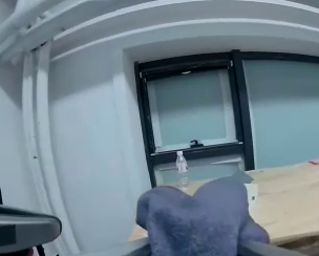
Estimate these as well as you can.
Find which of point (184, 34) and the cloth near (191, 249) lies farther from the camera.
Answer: point (184, 34)
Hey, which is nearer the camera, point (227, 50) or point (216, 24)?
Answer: point (216, 24)
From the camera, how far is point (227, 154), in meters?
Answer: 1.34
